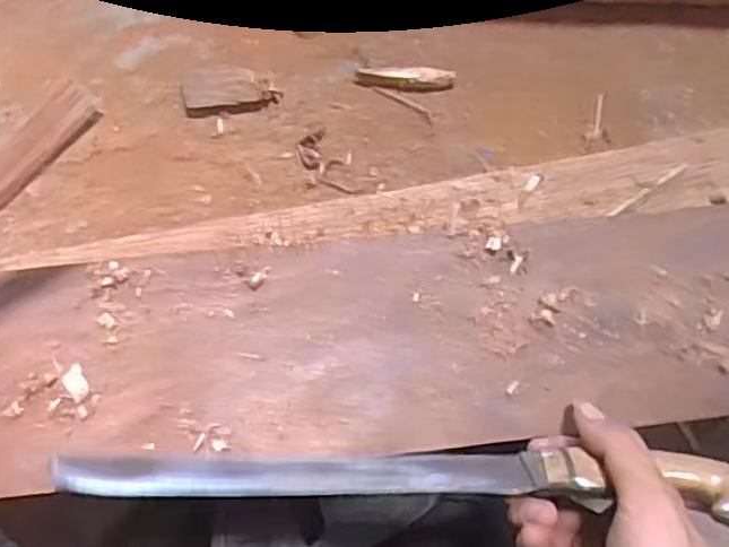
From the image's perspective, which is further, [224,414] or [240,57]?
[240,57]

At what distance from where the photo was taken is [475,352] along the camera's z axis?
1.265ft

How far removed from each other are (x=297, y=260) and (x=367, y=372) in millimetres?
69

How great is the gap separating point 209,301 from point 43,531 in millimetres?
329

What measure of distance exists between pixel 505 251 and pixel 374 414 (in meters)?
0.111

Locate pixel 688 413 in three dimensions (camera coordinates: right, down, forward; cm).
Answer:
(17.1, 7.4, 39.1)

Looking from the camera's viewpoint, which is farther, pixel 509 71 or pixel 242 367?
pixel 509 71

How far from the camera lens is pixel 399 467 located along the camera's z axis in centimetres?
35.8

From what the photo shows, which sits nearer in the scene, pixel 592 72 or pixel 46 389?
pixel 46 389

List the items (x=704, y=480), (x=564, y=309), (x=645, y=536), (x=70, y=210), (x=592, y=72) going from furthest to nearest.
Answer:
1. (x=592, y=72)
2. (x=70, y=210)
3. (x=564, y=309)
4. (x=704, y=480)
5. (x=645, y=536)

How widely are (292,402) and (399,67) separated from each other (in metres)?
0.334

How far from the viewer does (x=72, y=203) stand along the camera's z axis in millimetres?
559

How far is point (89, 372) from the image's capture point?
1.199 feet

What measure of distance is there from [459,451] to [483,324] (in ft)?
0.220

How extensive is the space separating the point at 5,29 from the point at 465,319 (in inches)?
17.71

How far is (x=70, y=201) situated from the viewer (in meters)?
0.559

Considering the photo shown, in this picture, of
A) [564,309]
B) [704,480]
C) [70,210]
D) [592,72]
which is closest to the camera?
[704,480]

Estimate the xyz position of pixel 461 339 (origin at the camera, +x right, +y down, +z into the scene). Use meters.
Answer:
(0.051, 0.035, 0.386)

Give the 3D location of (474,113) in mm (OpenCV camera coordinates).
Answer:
(91, -133, 608)

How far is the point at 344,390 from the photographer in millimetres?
376

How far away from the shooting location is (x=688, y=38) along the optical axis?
628 millimetres

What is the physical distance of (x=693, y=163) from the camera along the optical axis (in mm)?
476

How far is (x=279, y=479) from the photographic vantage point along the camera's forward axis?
34.3 cm
